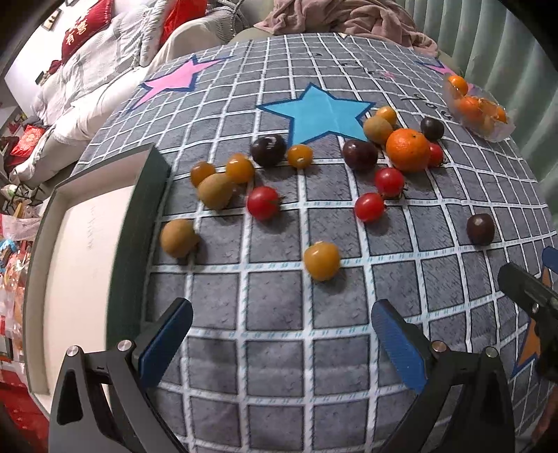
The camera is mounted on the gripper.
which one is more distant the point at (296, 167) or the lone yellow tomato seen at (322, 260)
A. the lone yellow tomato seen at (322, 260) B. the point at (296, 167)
B
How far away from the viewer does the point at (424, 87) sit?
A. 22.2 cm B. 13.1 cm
A
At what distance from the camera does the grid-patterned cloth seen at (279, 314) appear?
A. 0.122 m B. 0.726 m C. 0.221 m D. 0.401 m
A
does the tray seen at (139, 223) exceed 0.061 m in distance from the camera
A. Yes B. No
A
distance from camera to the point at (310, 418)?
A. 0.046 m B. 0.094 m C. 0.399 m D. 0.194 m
B
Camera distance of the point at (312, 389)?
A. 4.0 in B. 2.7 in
A
